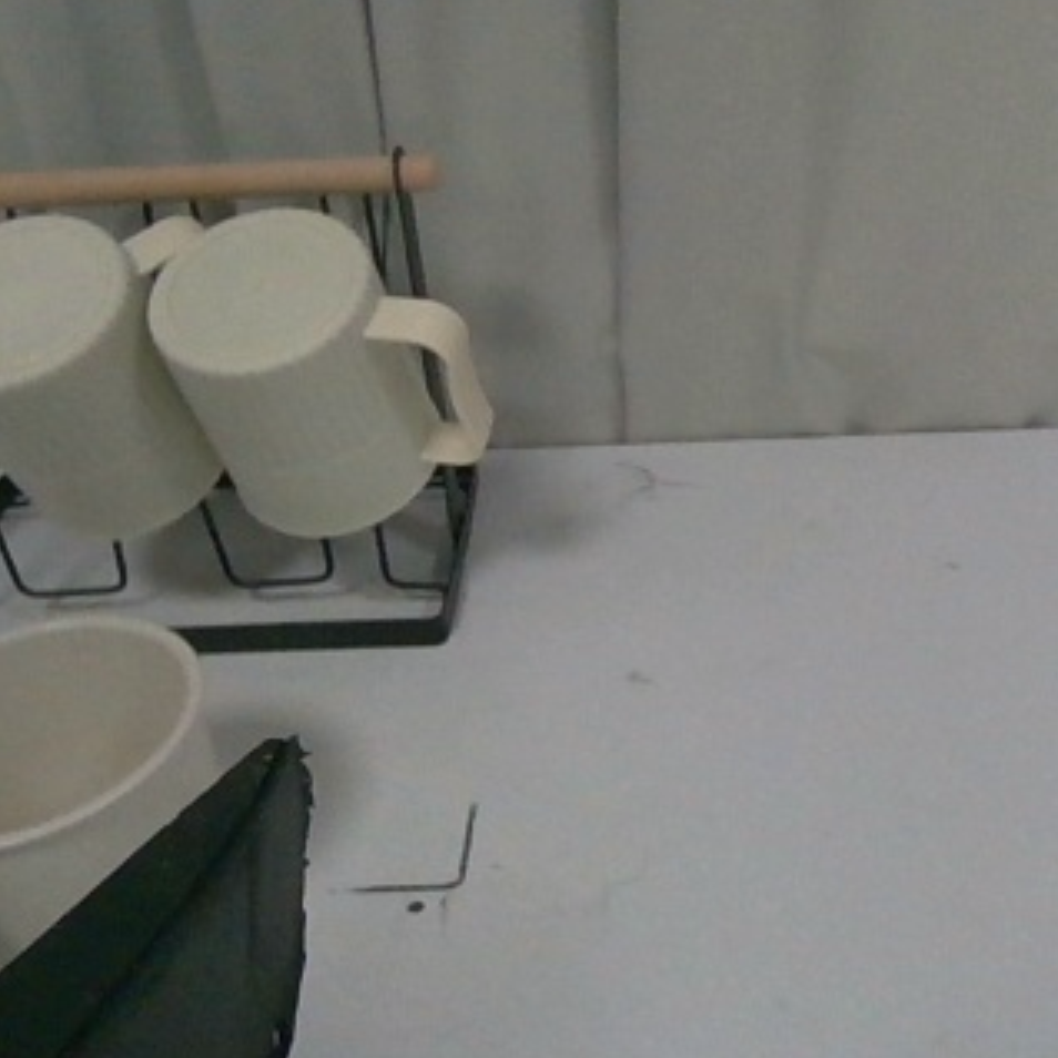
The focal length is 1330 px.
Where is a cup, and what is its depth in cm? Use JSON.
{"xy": [291, 351], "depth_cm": 42.1}
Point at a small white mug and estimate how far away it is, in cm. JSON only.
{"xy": [38, 750], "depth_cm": 40.9}
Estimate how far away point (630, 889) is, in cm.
41.6
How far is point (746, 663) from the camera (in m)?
0.511
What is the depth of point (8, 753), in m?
0.403
